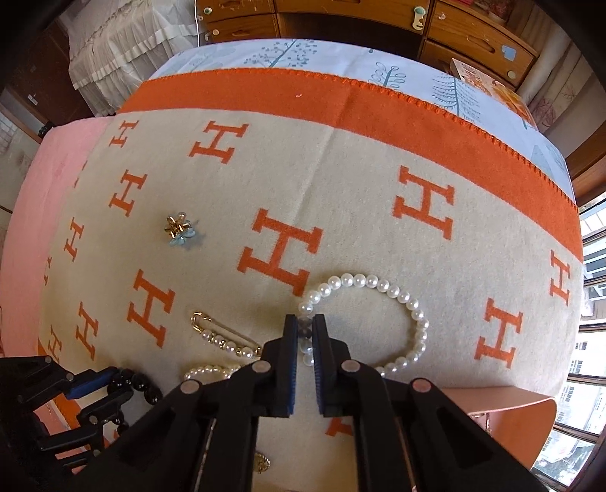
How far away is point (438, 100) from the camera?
163 millimetres

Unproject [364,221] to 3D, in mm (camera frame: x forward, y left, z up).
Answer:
(143, -39, 25)

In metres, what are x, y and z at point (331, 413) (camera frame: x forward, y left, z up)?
(0.066, -0.010, -0.052)

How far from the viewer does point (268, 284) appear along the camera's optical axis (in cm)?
14.1

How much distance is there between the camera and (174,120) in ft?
0.607

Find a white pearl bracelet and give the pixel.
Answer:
[394, 291]

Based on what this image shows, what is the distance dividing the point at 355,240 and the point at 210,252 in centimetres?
9.7

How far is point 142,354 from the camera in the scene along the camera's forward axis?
0.139m

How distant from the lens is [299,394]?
4.93 inches

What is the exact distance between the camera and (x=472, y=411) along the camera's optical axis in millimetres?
100

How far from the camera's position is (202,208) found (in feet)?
0.514

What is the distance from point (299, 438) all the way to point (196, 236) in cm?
15.6

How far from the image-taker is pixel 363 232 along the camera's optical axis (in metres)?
0.142

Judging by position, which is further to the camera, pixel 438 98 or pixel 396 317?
pixel 438 98

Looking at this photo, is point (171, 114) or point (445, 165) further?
point (171, 114)

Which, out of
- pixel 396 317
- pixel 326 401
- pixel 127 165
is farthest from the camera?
pixel 127 165

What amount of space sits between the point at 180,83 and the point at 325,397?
1.162ft

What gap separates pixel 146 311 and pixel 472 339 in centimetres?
23.7
